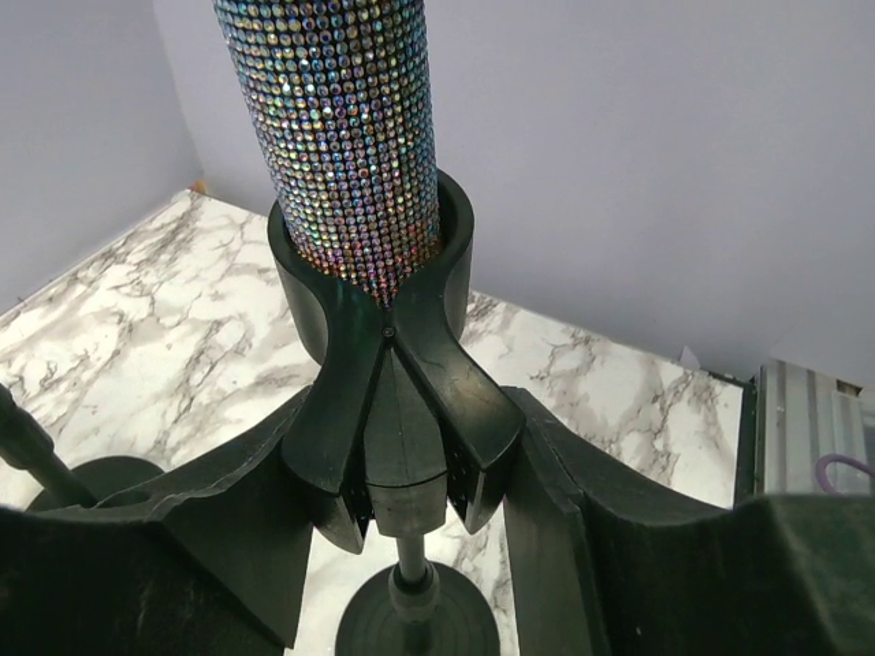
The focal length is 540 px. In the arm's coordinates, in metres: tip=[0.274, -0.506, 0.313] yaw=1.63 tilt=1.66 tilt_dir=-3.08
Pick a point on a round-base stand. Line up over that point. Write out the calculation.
Round-base stand: at (462, 629)
Where the gripper would land: (418, 402)
Error right in the picture ≈ 0.041 m
Error up in the picture ≈ 0.020 m, ignoring height (the point only appears below the landing spot because of the viewpoint)
Picture right, in the arm's axes = (cos(yaw), sin(yaw)) = (cos(1.63), sin(1.63)) = (-0.059, 0.998)
Picture up, in the arm's axes = (-sin(yaw), cos(yaw)) = (-0.998, -0.059)
Move = error right * picture right + error up * picture up = 0.041 * (-0.059, 0.998) + 0.020 * (-0.998, -0.059) = (-0.022, 0.040) m
Target = tip + move = (0.274, -0.506) + (-0.022, 0.040) = (0.252, -0.466) m
Distance to move = sqrt((-0.022)^2 + 0.040^2) = 0.046 m
Lined up before moving (within 0.02 m)? 0.046 >= 0.02, so no
